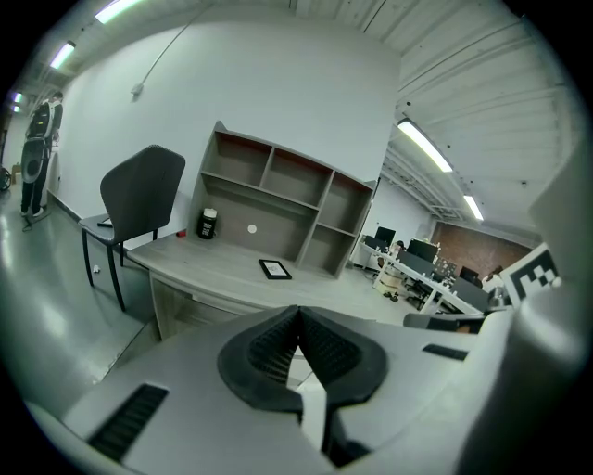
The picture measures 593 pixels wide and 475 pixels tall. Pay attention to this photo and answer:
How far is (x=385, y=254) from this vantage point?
9.103 feet

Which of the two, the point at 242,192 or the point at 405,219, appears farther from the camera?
the point at 405,219

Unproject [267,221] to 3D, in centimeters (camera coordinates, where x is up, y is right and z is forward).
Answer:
(9.3, -15.7, 77.4)

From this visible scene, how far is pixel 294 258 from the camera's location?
2.782 feet

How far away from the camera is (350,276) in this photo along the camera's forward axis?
3079mm

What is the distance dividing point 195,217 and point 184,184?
0.736 ft

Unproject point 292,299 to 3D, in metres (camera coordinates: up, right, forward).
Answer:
(-0.220, -0.010, 0.475)

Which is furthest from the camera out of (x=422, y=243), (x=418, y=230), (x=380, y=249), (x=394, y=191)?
(x=418, y=230)

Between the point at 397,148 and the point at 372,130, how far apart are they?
2288mm

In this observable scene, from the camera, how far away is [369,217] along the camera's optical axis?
3.66 metres

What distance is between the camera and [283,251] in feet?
2.73

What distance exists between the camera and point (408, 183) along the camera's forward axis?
10.183 feet

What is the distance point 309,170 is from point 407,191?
441.2cm

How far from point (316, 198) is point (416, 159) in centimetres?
296.8

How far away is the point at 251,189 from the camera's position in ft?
2.32

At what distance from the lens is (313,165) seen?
2.173 feet

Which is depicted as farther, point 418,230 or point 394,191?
point 418,230

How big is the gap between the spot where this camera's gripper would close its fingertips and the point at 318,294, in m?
0.49

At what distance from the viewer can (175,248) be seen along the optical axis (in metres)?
0.48

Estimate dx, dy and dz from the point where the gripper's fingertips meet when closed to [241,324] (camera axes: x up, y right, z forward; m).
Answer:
(0.001, -0.040, -0.036)

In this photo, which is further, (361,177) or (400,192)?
(400,192)

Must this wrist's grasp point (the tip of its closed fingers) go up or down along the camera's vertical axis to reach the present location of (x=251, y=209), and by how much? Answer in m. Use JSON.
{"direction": "up", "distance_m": 0.212}

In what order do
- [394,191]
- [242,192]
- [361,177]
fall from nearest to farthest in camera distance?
1. [242,192]
2. [361,177]
3. [394,191]

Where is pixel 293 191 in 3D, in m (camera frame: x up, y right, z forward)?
(0.255, -0.010, 0.747)

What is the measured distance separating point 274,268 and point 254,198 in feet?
1.26

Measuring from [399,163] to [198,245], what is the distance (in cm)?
360.7

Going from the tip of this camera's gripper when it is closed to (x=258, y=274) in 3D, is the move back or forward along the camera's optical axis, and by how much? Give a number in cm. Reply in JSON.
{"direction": "forward", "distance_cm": 45.0}
